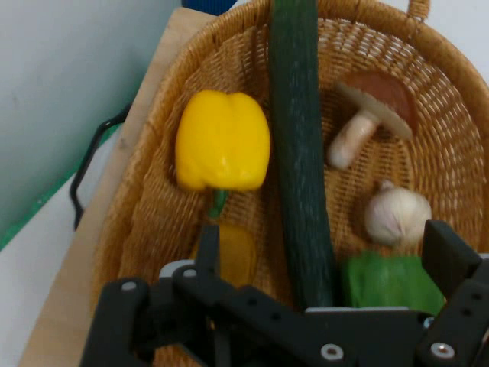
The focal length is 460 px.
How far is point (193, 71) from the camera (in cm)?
37.8
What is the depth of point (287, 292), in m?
0.361
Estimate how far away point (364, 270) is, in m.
0.310
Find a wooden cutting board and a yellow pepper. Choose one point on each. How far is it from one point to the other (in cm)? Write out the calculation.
Wooden cutting board: pixel (56, 342), depth ≈ 34.3 cm
Yellow pepper: pixel (223, 135), depth ≈ 33.1 cm
Difference across the image ≈ 19.5 cm
Depth difference = 34.3 - 33.1 = 1.2 cm
Straight-line distance = sqrt(difference across the image^2 + depth difference^2) = sqrt(19.5^2 + 1.2^2) = 19.5 cm
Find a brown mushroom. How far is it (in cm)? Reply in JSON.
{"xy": [384, 101], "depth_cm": 35.2}
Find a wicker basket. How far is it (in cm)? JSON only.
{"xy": [153, 223], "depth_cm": 35.9}
